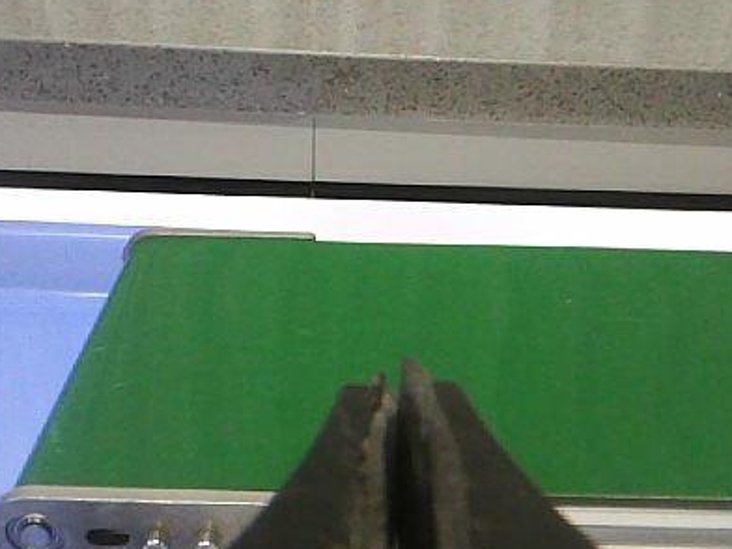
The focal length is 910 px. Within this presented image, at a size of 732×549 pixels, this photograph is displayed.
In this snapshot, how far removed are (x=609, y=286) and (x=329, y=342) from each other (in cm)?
11.8

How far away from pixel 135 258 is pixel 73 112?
0.762ft

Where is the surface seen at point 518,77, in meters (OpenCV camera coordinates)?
(0.091, -0.118, 0.540)

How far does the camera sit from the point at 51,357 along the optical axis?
1.398 feet

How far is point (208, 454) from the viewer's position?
0.277 m

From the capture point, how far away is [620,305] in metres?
0.353

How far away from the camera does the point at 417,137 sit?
0.572 m

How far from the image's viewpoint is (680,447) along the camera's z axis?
0.285 m

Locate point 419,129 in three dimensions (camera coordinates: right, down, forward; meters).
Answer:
(0.033, -0.091, 0.568)

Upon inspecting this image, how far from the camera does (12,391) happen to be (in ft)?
1.327

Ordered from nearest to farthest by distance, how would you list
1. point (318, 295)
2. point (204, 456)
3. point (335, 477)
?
point (335, 477) < point (204, 456) < point (318, 295)

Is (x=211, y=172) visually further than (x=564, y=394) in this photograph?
Yes

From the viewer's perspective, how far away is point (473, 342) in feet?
1.087

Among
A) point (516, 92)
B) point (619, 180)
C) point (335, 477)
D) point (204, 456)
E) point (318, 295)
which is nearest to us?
point (335, 477)

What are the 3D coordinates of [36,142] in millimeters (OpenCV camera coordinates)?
(-207, -83, 581)

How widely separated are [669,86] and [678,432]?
0.310 meters

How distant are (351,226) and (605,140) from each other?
170 mm

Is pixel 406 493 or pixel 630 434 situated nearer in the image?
pixel 406 493

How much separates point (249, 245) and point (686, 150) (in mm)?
322

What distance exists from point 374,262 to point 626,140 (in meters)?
0.262

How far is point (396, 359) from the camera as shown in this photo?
0.322m

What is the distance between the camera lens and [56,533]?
264mm

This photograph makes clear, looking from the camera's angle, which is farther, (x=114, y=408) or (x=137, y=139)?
(x=137, y=139)
